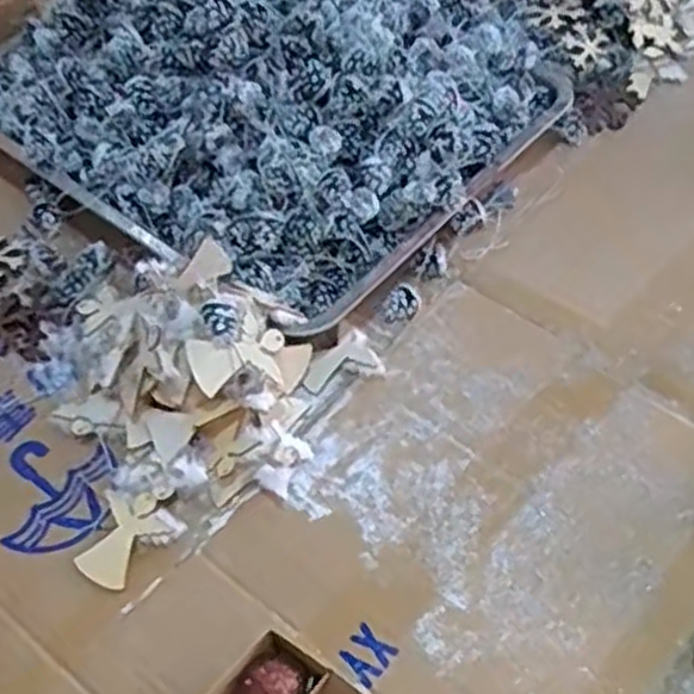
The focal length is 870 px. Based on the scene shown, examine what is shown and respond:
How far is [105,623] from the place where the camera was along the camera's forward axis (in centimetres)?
50.9

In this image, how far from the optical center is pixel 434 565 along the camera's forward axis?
0.510 m

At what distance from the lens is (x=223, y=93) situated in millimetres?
657

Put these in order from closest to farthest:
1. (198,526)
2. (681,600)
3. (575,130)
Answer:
1. (681,600)
2. (198,526)
3. (575,130)

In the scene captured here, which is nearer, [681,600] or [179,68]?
[681,600]

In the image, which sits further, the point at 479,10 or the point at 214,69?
the point at 479,10

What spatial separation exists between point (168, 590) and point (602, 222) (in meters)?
0.423

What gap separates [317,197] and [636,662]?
0.372 m

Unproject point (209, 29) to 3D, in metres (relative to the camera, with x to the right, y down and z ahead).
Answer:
(-0.100, -0.233, 0.663)

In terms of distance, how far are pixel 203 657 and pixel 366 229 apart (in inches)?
12.39

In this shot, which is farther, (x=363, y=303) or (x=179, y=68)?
(x=179, y=68)

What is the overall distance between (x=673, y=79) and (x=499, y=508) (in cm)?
44.8

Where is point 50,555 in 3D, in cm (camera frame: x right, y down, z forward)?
(-18.4, 13.1, 54.4)

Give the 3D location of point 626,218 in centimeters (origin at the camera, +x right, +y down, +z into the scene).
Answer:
(21.9, -9.9, 67.8)

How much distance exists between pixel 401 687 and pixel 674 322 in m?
0.321

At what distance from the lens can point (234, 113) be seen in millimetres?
648

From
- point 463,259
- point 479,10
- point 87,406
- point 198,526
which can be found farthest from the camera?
point 479,10

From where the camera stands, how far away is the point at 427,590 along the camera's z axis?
1.648 ft

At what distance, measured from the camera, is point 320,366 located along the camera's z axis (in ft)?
1.975

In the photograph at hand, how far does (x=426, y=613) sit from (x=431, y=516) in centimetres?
6.2

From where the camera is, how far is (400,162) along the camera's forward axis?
636 mm

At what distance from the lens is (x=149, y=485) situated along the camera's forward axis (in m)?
0.544

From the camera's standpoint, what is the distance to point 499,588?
500 mm
